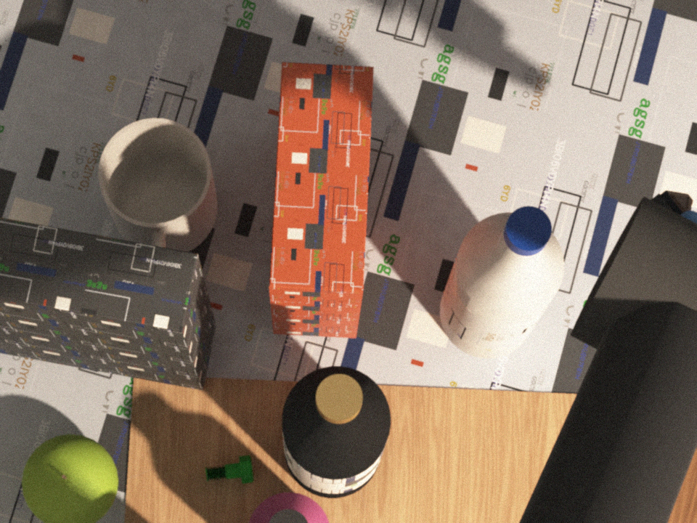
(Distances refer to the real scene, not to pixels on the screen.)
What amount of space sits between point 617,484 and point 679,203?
0.359 meters

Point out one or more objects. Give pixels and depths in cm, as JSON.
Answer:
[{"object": "box", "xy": [320, 199], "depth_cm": 138.7}]

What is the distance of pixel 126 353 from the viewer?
4.686 ft

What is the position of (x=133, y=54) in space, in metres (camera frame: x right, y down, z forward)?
(-0.177, -0.170, 1.611)

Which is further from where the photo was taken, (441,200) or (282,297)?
(441,200)

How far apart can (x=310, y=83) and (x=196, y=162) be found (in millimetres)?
191

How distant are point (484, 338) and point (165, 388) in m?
0.261

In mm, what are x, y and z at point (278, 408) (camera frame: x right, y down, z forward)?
(-55, 116, 1552)

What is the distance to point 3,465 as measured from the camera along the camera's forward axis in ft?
5.051

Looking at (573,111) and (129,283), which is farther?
(573,111)

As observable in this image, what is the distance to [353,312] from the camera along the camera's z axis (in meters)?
1.456

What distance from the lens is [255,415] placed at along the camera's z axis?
5.085ft

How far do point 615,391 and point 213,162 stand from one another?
0.617 m

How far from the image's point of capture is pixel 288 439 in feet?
4.448

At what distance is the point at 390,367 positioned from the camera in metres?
1.562

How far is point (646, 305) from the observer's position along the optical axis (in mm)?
1095

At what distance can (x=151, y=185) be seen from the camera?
1.584 metres

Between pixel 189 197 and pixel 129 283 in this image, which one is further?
pixel 189 197
